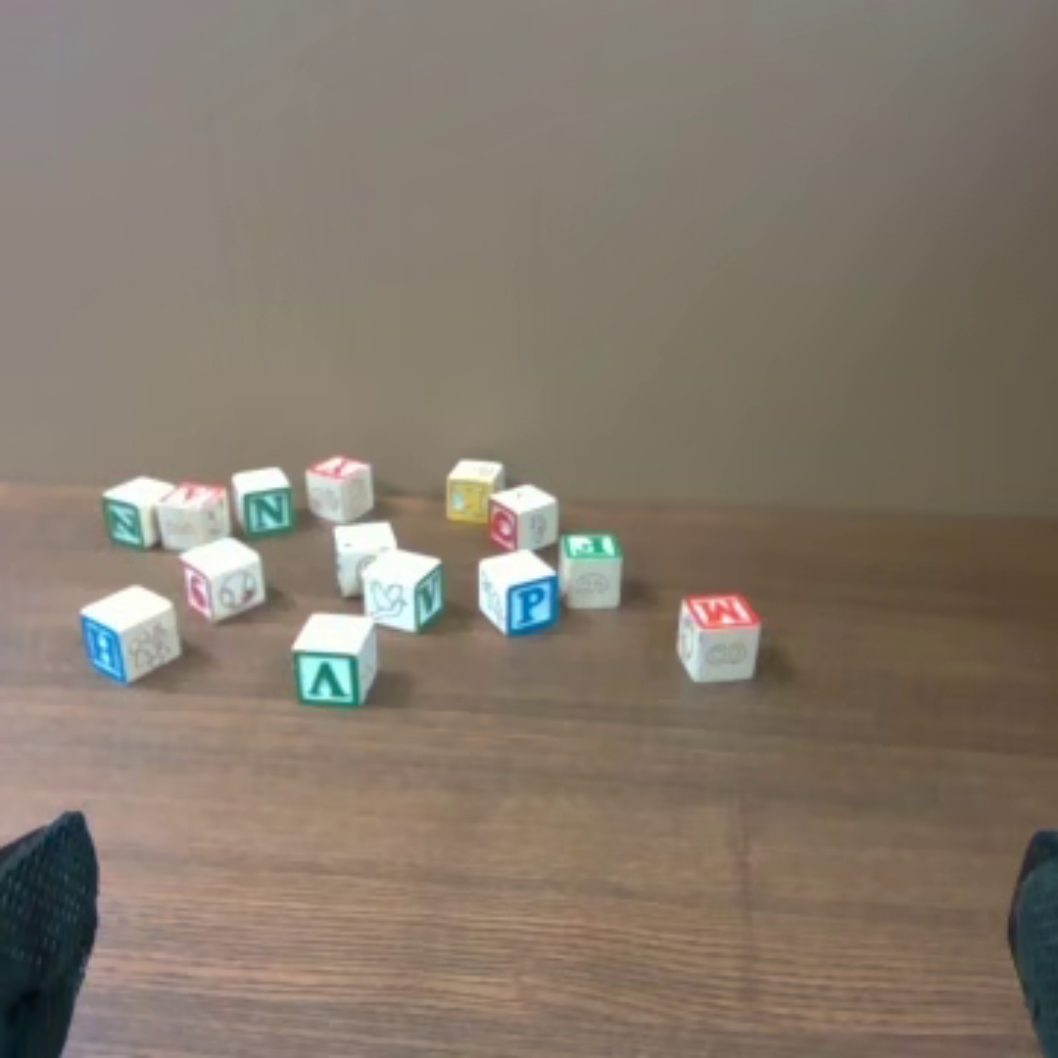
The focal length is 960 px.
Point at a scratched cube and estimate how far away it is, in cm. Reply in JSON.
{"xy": [130, 627], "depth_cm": 42.9}
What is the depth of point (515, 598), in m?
0.477
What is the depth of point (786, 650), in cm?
47.4
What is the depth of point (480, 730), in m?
0.413
